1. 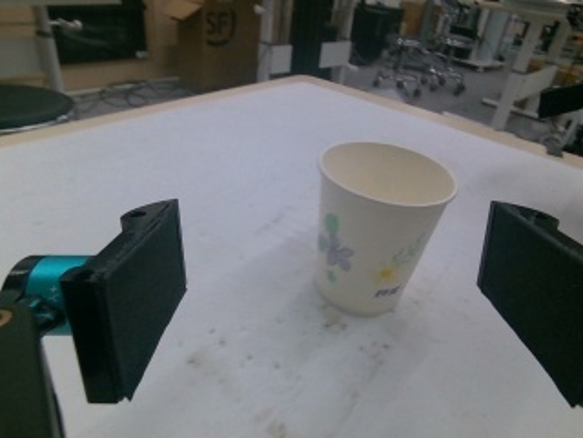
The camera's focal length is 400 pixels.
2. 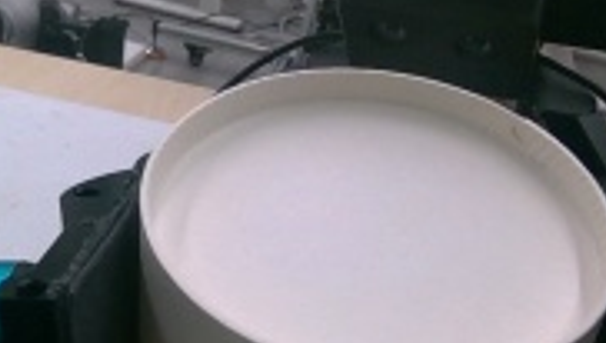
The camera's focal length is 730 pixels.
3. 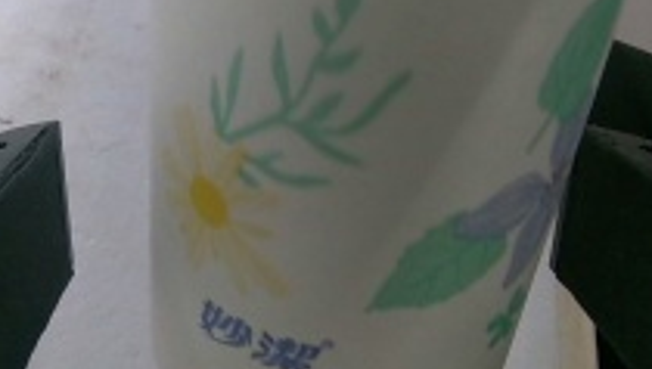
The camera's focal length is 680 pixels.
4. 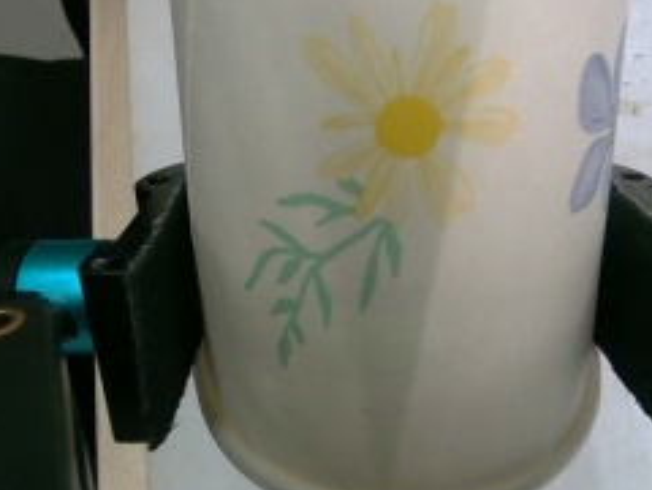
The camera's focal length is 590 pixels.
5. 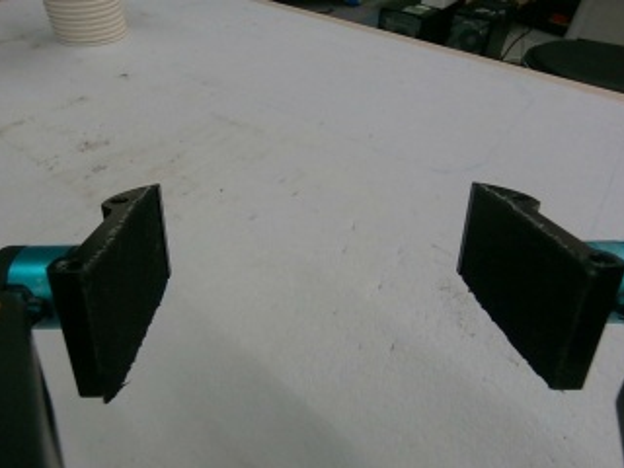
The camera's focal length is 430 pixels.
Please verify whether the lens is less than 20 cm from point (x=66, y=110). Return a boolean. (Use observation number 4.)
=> False
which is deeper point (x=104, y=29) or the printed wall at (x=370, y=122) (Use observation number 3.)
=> Point (x=104, y=29)
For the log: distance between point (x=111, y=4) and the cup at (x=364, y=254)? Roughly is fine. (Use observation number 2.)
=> 276 cm
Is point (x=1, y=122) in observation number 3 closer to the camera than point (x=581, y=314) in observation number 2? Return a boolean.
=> False
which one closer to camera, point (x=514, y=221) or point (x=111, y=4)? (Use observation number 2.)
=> Point (x=514, y=221)
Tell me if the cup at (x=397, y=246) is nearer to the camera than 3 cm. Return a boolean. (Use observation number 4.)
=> False
